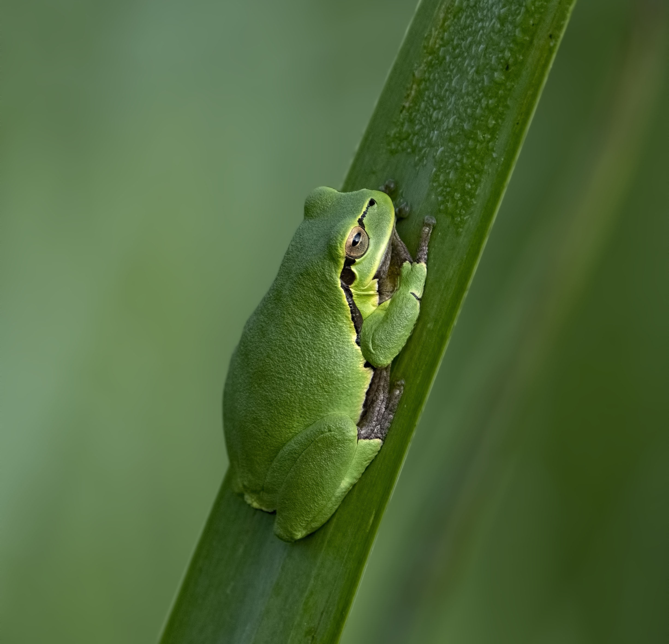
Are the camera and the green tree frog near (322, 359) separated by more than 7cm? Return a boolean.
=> True
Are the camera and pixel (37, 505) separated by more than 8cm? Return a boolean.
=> True
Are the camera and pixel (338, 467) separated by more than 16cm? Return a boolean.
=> False
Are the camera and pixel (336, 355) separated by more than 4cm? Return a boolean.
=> True
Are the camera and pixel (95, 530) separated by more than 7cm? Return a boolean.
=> True
